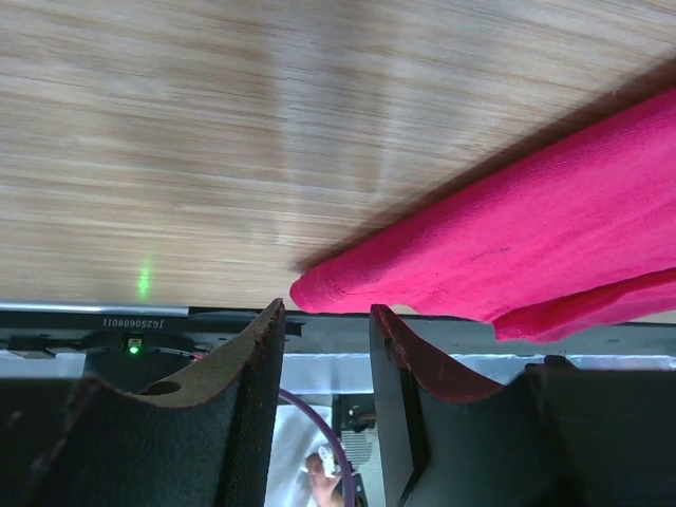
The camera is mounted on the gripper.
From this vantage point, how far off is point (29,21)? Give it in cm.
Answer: Approximately 7.0 centimeters.
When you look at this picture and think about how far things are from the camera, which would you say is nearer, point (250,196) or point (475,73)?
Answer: Point (475,73).
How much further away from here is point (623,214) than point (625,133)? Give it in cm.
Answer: Approximately 4.6 centimeters.
